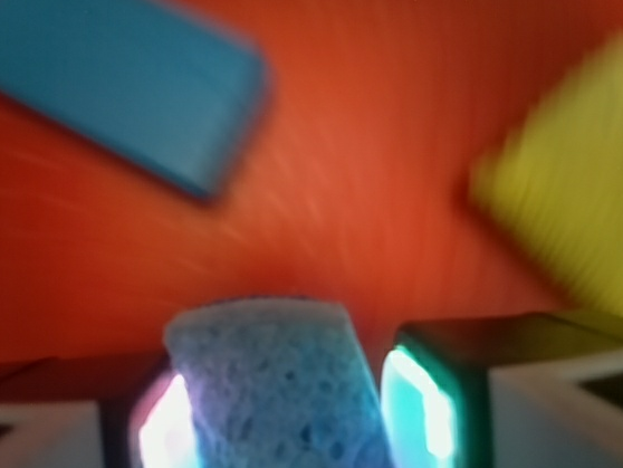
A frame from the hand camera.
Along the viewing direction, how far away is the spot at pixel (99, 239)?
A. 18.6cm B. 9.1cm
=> B.
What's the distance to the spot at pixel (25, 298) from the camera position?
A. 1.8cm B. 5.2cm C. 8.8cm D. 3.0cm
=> C.
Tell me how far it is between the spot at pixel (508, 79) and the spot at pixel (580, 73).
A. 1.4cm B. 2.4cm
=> B.
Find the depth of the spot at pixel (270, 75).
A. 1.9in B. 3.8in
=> B.
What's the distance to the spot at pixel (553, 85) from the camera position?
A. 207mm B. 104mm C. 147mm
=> B.
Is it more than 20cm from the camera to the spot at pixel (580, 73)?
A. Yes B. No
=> B.
